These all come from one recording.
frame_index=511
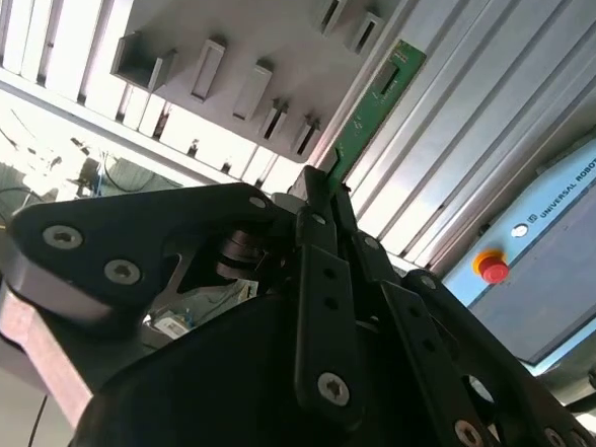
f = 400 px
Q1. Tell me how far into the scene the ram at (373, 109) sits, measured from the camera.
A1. approximately 15.5 cm

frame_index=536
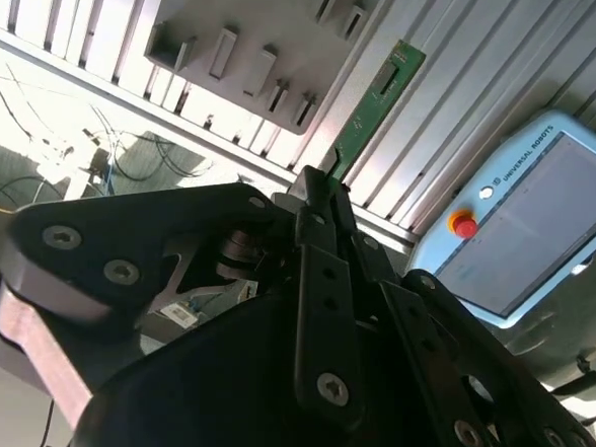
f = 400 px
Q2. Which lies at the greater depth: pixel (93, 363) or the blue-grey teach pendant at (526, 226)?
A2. the blue-grey teach pendant at (526, 226)

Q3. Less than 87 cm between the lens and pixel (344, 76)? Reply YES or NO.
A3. YES

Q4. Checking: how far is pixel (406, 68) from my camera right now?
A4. approximately 15.0 cm

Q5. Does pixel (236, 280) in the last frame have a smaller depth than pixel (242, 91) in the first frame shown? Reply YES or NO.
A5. YES

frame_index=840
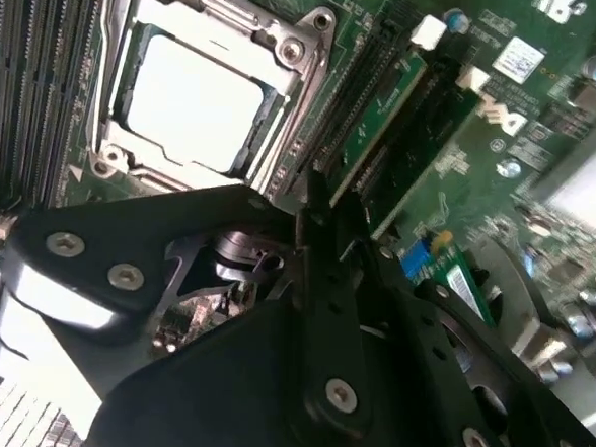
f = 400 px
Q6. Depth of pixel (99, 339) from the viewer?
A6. approximately 7.0 cm

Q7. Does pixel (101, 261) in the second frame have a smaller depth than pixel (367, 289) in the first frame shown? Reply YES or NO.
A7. YES

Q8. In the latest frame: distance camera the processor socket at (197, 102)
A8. approximately 14.8 cm

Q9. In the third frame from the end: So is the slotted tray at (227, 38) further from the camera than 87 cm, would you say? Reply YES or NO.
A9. NO

